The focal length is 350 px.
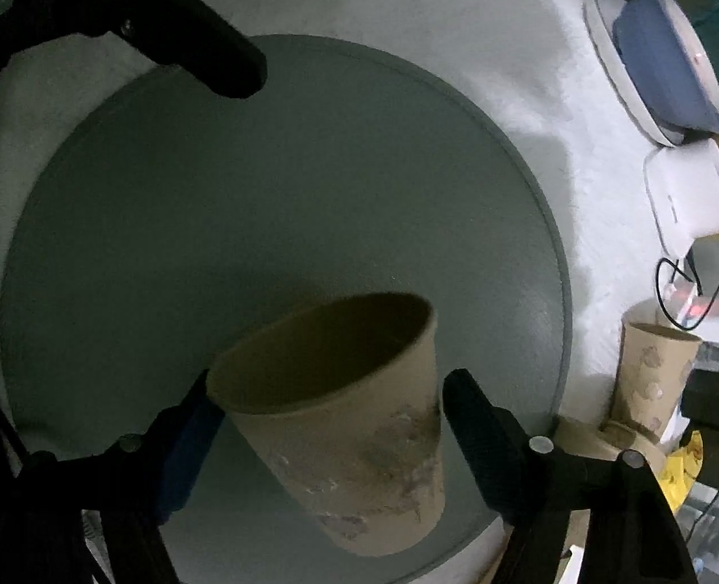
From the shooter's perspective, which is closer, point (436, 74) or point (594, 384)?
point (436, 74)

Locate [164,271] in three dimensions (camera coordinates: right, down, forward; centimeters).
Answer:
(-7.7, -0.8, 12.4)

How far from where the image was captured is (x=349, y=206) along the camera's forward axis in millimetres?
145

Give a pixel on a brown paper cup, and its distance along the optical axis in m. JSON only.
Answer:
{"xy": [350, 419], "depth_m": 0.073}

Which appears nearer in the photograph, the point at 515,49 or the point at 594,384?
the point at 515,49

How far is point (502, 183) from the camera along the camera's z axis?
0.17 metres

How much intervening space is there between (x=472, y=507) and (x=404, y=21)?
282 mm

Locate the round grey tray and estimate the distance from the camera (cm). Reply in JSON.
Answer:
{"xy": [225, 192], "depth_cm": 12.9}

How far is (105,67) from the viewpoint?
0.11m

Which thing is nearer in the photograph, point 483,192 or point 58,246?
point 58,246

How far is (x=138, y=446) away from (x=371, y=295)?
0.308 feet

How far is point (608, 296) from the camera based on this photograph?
8.29 inches

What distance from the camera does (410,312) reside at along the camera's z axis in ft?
0.39

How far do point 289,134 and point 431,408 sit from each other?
4.64 inches

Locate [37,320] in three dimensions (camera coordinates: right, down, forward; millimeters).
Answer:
(-140, 14, 105)

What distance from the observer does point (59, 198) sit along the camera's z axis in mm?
106

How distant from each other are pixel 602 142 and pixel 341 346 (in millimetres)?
247

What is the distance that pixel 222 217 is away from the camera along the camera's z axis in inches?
5.10

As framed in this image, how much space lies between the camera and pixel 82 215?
0.11 meters
